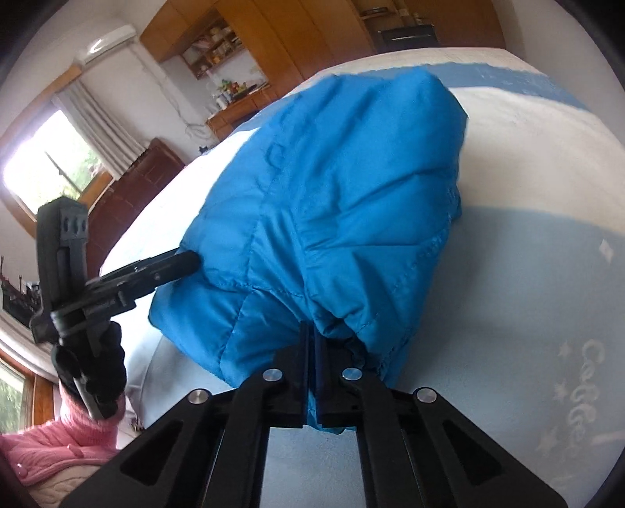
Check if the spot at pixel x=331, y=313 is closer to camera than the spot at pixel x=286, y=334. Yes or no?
yes
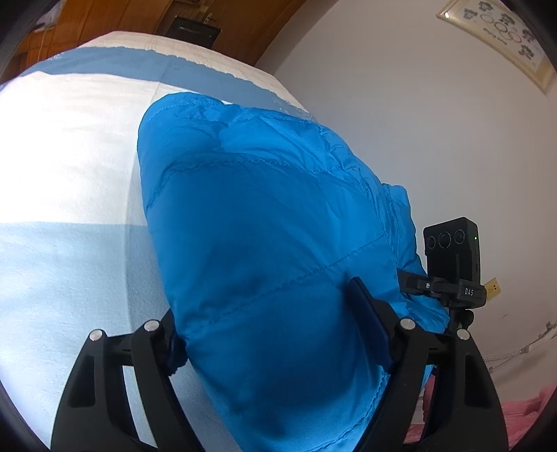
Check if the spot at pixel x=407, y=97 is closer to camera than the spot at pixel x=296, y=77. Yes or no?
yes
